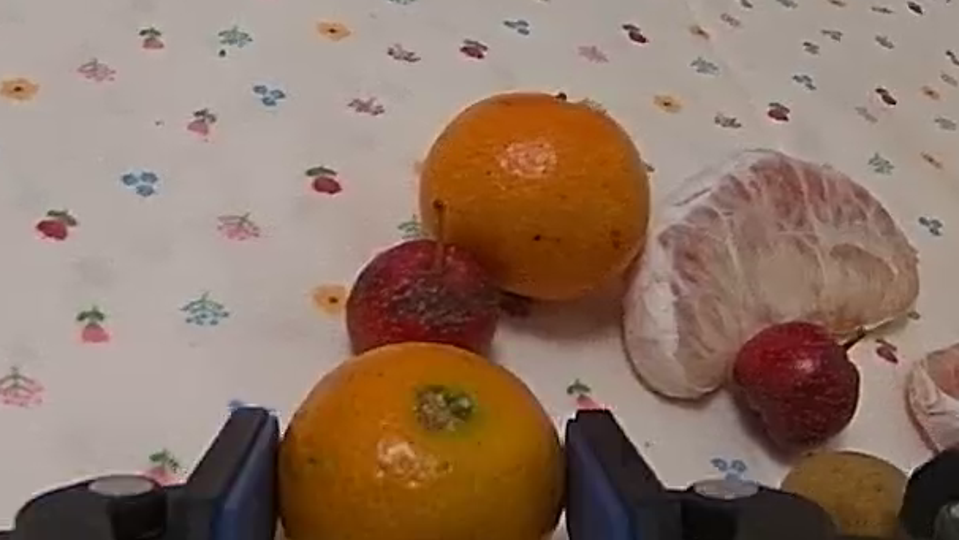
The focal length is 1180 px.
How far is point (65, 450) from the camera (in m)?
0.172
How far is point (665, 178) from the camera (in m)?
0.276
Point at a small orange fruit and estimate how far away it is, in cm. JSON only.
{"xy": [532, 181], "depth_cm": 20.8}
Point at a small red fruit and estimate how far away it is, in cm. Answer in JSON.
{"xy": [418, 289], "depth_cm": 19.7}
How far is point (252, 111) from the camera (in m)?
0.251
